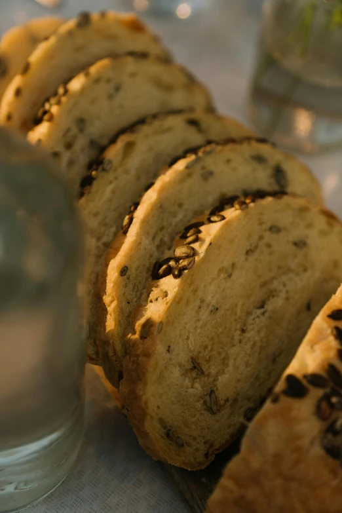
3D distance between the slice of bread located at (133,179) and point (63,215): 87 millimetres
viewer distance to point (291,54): 420 millimetres
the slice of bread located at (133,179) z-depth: 342 millimetres
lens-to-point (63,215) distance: 258 millimetres
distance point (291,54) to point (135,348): 185 millimetres
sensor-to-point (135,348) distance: 300 millimetres
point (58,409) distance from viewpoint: 288 millimetres
